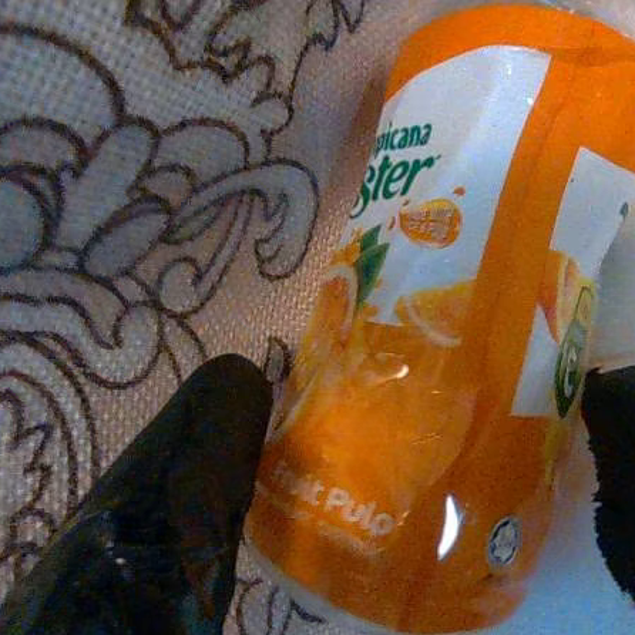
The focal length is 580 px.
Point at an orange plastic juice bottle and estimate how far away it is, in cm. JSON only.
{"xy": [464, 342], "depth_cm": 8.8}
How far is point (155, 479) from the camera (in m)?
0.067
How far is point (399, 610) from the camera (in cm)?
8.4
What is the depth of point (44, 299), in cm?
8.5
